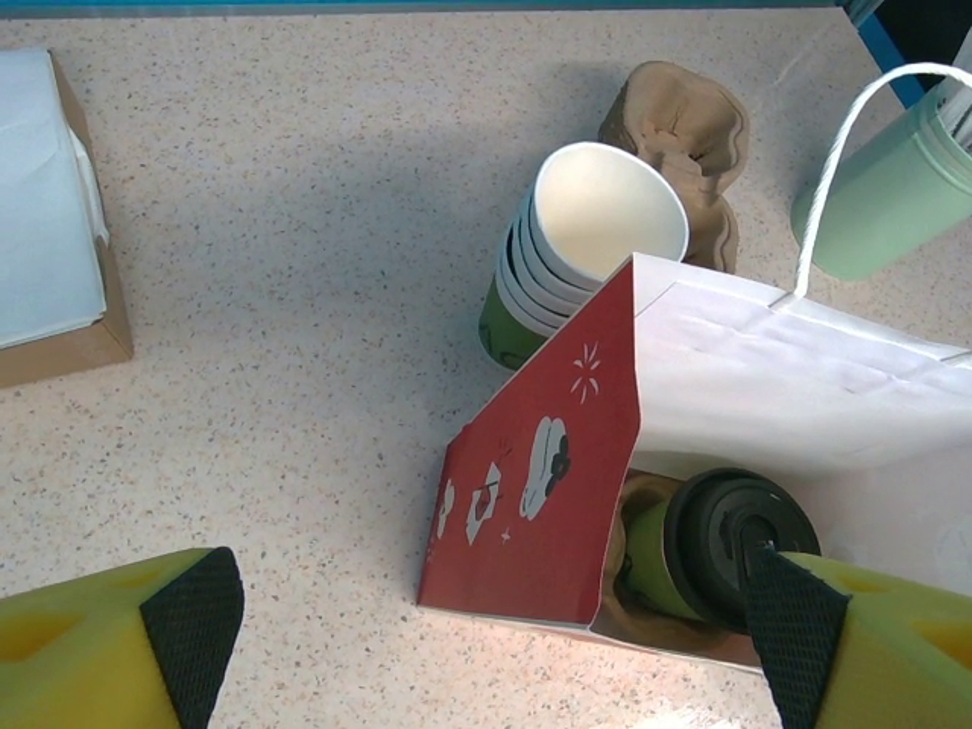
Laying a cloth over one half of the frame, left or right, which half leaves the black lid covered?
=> right
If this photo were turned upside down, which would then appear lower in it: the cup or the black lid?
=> the cup
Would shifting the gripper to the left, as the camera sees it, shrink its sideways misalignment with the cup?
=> no
